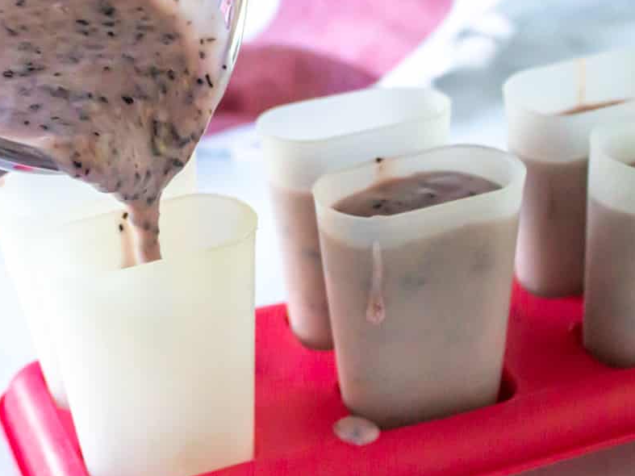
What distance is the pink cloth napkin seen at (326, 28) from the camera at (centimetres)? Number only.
74.4
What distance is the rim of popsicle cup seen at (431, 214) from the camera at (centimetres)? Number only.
43.5
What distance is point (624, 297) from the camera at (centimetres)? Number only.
46.7
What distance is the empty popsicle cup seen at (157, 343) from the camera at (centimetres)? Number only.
43.0
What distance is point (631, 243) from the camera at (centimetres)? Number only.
45.8
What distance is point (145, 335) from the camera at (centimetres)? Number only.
42.7
